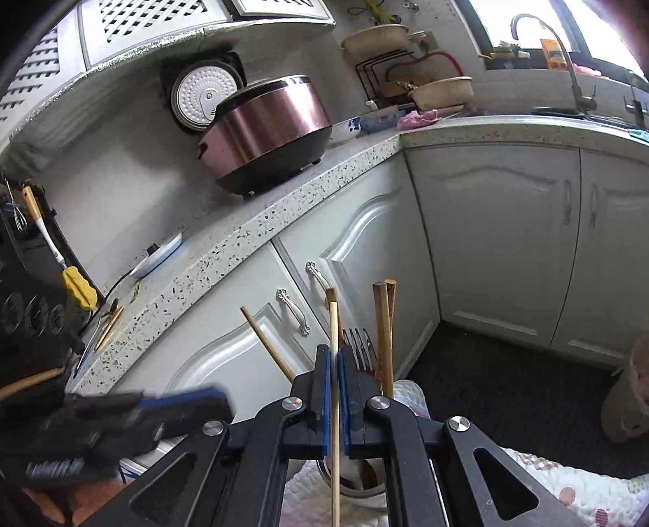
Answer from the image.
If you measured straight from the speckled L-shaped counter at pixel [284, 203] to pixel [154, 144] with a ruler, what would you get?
567 mm
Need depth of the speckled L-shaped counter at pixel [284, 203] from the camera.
370 mm
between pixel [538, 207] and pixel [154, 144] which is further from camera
Pixel [154, 144]
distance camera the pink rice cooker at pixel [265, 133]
423 mm
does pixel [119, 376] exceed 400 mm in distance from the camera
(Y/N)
N
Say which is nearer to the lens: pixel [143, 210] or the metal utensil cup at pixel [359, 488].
The metal utensil cup at pixel [359, 488]
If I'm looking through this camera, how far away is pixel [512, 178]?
436 mm
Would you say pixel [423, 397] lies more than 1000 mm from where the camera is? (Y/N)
N
